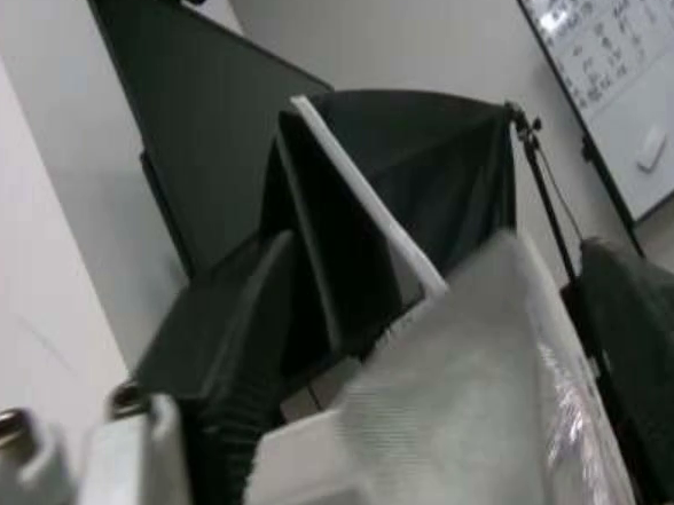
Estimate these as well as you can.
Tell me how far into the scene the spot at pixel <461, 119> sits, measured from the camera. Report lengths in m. 1.30
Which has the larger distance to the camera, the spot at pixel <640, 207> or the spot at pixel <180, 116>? spot at pixel <640, 207>
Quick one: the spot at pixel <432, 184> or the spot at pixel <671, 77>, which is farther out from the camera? spot at pixel <671, 77>
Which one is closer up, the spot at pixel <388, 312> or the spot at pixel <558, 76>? spot at pixel <388, 312>
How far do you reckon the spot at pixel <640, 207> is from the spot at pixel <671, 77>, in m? 0.41
